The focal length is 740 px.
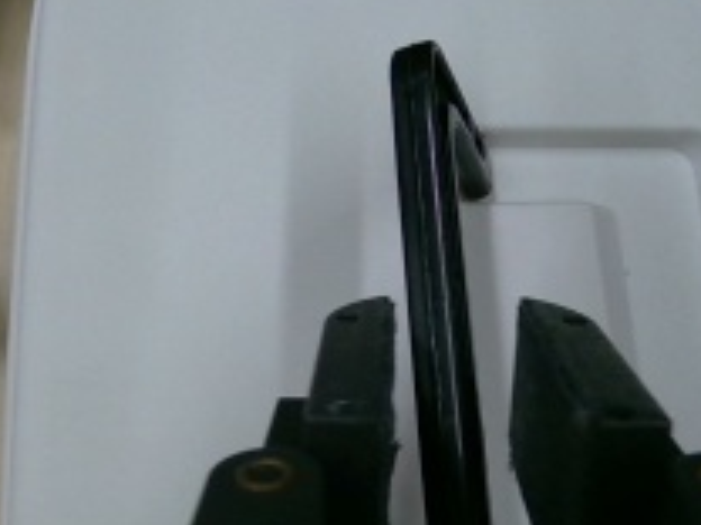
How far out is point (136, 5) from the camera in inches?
6.72

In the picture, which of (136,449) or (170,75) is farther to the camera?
(170,75)

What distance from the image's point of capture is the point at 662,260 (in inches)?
6.24

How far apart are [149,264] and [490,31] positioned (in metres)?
0.090

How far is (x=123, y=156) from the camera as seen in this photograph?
0.159 m

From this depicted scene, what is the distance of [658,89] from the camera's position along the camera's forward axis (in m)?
0.163

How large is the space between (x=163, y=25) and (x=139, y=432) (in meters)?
0.092

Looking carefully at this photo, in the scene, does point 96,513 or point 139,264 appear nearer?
point 96,513

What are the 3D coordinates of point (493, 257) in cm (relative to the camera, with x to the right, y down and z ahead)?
(2.8, -0.1, 14.0)

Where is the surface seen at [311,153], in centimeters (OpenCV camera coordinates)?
(-0.8, -2.3, 15.6)

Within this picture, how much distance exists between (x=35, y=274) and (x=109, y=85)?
0.146ft

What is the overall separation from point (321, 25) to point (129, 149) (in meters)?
0.051

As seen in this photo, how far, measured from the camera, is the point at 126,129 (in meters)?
0.161

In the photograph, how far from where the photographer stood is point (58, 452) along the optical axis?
5.24 inches

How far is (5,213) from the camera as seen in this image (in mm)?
286

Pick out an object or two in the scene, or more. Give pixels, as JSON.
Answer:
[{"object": "handle", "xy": [433, 203]}]

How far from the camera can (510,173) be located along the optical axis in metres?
0.157

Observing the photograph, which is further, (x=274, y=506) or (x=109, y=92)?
(x=109, y=92)
